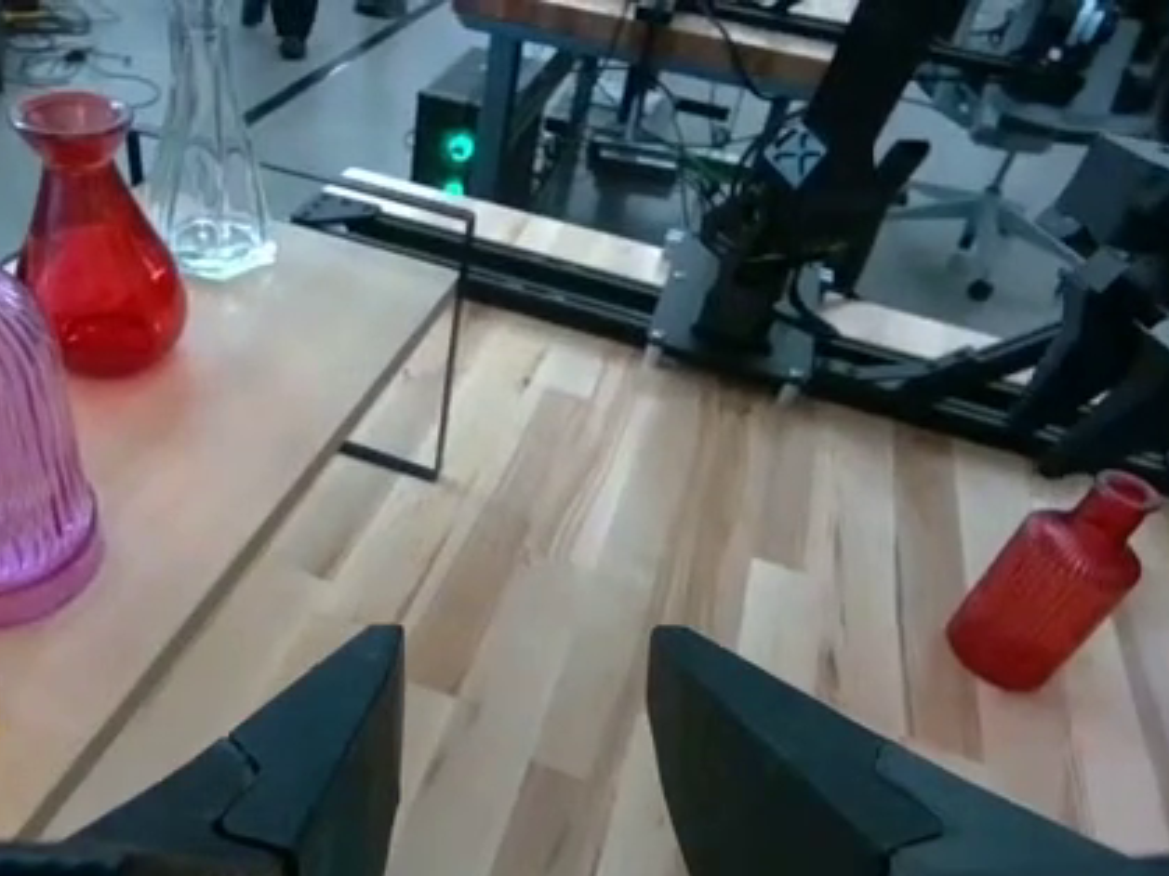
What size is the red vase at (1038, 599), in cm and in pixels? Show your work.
Physical size ≈ 13.1 cm
Endpoints: (977, 674), (1140, 479)
Size in pixels = √((1140 - 977)² + (674 - 479)²) = 254 px
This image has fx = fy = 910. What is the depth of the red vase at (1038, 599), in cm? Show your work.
Distance from the camera = focal length · physical size / size in pixels = 910 · 13.1 / 254 = 46.9 cm
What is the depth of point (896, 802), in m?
0.065
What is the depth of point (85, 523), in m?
0.291
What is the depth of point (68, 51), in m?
3.407
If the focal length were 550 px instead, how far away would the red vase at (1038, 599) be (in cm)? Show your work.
Distance from the camera = focal length · physical size / size in pixels = 550 · 13.1 / 254 = 28.4 cm
